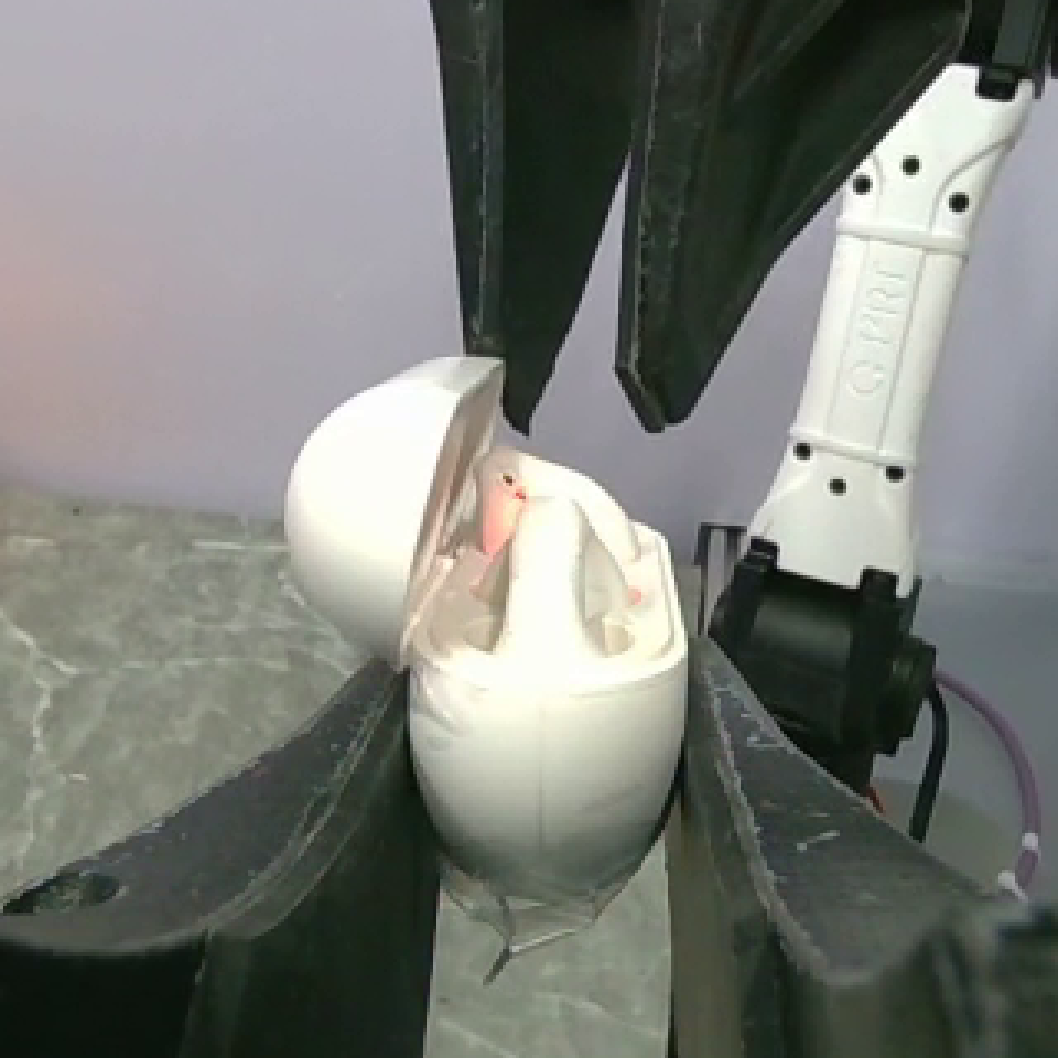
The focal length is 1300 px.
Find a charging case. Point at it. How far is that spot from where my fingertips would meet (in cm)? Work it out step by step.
Where the fingertips would meet: at (565, 662), depth ≈ 14.9 cm
Charging case: at (537, 646), depth ≈ 10.5 cm
Forward = object depth - fingertip depth = 10.5 - 14.9 = -4.4 cm
Right of the fingertips ≈ -0.1 cm
Down from the fingertips ≈ -0.6 cm
Straight-line distance = sqrt(forward^2 + right^2 + down^2) = sqrt((-4.4)^2 + (-0.1)^2 + (-0.6)^2) = 4.4 cm
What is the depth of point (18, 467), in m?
0.88
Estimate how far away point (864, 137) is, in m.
0.17
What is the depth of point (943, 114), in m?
0.45
